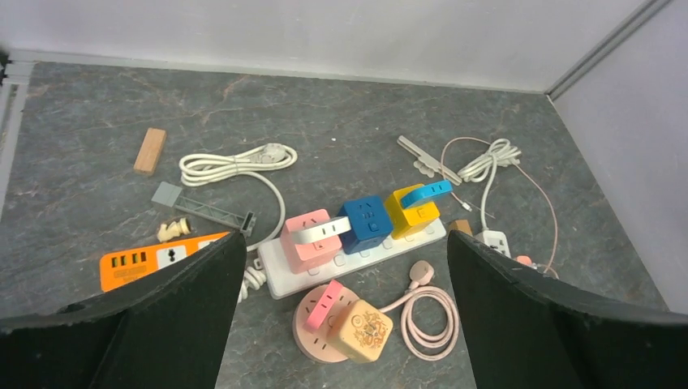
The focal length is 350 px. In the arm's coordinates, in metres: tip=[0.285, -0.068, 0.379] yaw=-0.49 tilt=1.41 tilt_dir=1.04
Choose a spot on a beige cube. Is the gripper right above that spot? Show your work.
Beige cube: pixel (360, 330)
Where the gripper would land: (268, 345)
Error right in the picture: about 0.100 m
Error up in the picture: about 0.009 m
Picture right, in the arm's axes = (cos(yaw), sin(yaw)) = (cos(-0.49), sin(-0.49)) = (0.882, -0.471)
Picture up, in the arm's axes = (-sin(yaw), cos(yaw)) = (0.471, 0.882)
Move = error right * picture right + error up * picture up = 0.100 * (0.882, -0.471) + 0.009 * (0.471, 0.882) = (0.092, -0.039) m
Goal = tip + move = (0.285, -0.068) + (0.092, -0.039) = (0.377, -0.107) m
Distance to move = sqrt(0.092^2 + (-0.039)^2) = 0.100 m
Lined up (within 0.02 m)? 0.100 >= 0.02, so no
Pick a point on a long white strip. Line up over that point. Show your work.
Long white strip: pixel (274, 279)
Where the gripper would land: (268, 345)
Error right in the picture: about -0.003 m
Error up in the picture: about 0.078 m
Picture right, in the arm's axes = (cos(yaw), sin(yaw)) = (cos(-0.49), sin(-0.49)) = (0.882, -0.471)
Picture up, in the arm's axes = (-sin(yaw), cos(yaw)) = (0.471, 0.882)
Move = error right * picture right + error up * picture up = -0.003 * (0.882, -0.471) + 0.078 * (0.471, 0.882) = (0.034, 0.070) m
Goal = tip + move = (0.285, -0.068) + (0.034, 0.070) = (0.319, 0.002) m
Distance to move = sqrt(0.034^2 + 0.070^2) = 0.078 m
Lined up already (within 0.02 m)? 0.078 >= 0.02, so no
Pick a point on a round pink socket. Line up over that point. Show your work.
Round pink socket: pixel (308, 339)
Where the gripper would land: (268, 345)
Error right in the picture: about 0.048 m
Error up in the picture: about 0.006 m
Picture right, in the arm's axes = (cos(yaw), sin(yaw)) = (cos(-0.49), sin(-0.49)) = (0.882, -0.471)
Picture up, in the arm's axes = (-sin(yaw), cos(yaw)) = (0.471, 0.882)
Move = error right * picture right + error up * picture up = 0.048 * (0.882, -0.471) + 0.006 * (0.471, 0.882) = (0.045, -0.017) m
Goal = tip + move = (0.285, -0.068) + (0.045, -0.017) = (0.330, -0.085) m
Distance to move = sqrt(0.045^2 + (-0.017)^2) = 0.048 m
Lined up already (within 0.02 m)? 0.048 >= 0.02, so no
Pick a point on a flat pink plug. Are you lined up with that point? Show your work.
Flat pink plug: pixel (323, 304)
Where the gripper would land: (268, 345)
Error right in the picture: about 0.053 m
Error up in the picture: about 0.037 m
Picture right, in the arm's axes = (cos(yaw), sin(yaw)) = (cos(-0.49), sin(-0.49)) = (0.882, -0.471)
Picture up, in the arm's axes = (-sin(yaw), cos(yaw)) = (0.471, 0.882)
Move = error right * picture right + error up * picture up = 0.053 * (0.882, -0.471) + 0.037 * (0.471, 0.882) = (0.064, 0.008) m
Goal = tip + move = (0.285, -0.068) + (0.064, 0.008) = (0.349, -0.060) m
Distance to move = sqrt(0.064^2 + 0.008^2) = 0.064 m
Lined up (within 0.02 m)? 0.064 >= 0.02, so no
